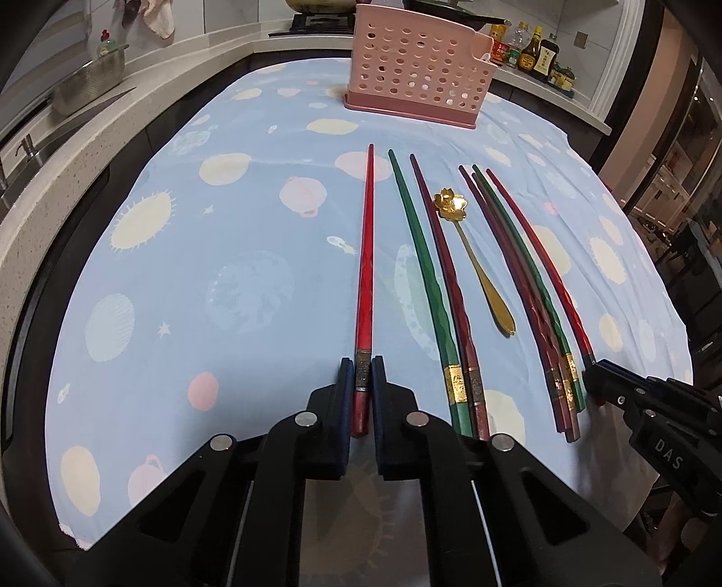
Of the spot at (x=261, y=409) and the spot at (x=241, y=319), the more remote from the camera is the spot at (x=241, y=319).
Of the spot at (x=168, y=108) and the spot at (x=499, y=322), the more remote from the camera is the spot at (x=168, y=108).
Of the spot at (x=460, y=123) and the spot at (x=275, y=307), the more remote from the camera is the spot at (x=460, y=123).
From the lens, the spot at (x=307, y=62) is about 40.2 cm away.
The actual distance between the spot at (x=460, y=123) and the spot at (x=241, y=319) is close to 36.0 cm.
